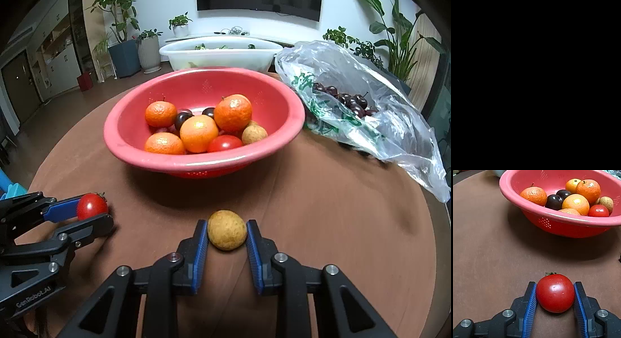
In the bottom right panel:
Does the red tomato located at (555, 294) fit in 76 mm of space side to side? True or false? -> True
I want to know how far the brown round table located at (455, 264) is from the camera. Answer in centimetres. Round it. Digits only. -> 14
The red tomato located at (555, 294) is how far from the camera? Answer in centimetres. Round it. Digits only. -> 10
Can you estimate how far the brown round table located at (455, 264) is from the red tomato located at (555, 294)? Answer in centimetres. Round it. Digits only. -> 12
